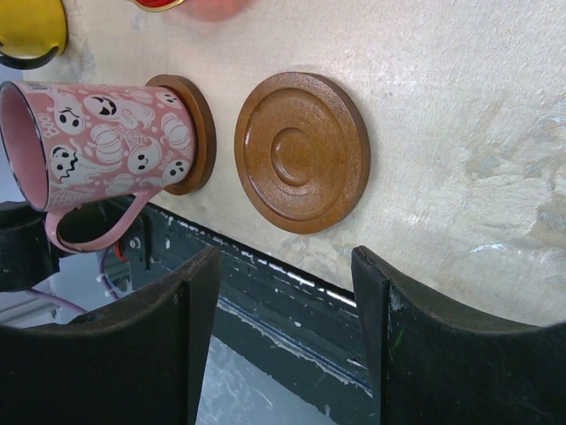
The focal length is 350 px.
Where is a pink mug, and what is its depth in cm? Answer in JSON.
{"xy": [83, 143], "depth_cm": 22.4}
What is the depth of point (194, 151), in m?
0.297
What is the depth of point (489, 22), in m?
0.161
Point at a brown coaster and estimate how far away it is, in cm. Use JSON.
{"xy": [302, 146], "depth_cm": 23.6}
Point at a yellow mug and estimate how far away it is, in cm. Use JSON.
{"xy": [32, 24], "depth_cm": 38.1}
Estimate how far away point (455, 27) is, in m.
0.170
